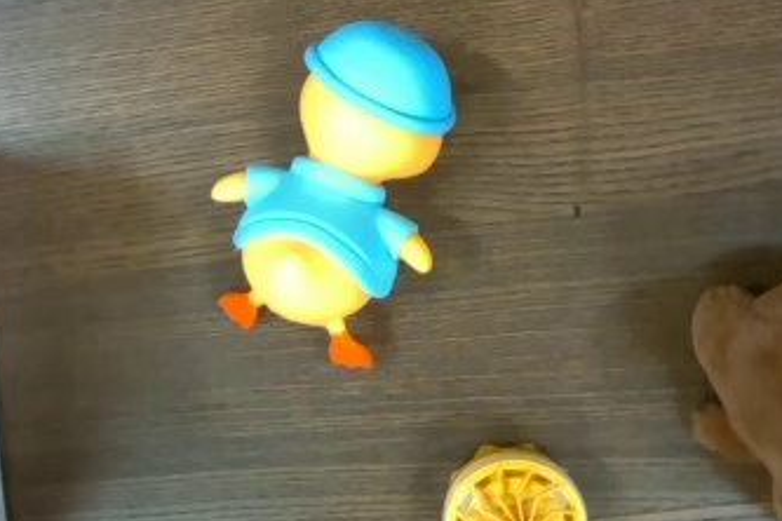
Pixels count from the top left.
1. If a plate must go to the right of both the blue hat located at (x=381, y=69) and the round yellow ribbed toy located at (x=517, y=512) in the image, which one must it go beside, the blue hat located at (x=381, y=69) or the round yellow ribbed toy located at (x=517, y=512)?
the round yellow ribbed toy
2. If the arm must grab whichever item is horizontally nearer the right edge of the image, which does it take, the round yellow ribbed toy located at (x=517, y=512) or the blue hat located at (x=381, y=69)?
the round yellow ribbed toy
